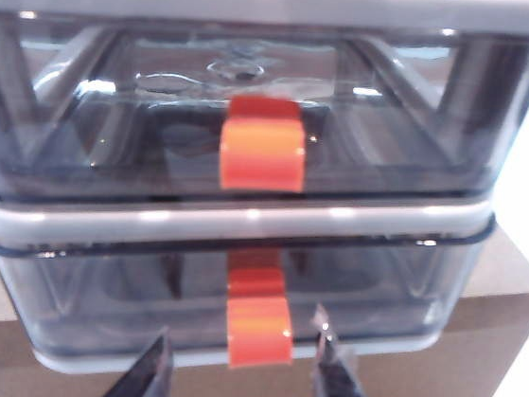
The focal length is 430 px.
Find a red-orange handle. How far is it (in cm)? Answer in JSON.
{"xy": [257, 330], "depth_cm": 11.2}
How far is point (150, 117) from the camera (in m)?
0.105
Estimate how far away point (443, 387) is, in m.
0.190
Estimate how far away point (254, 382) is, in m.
0.174
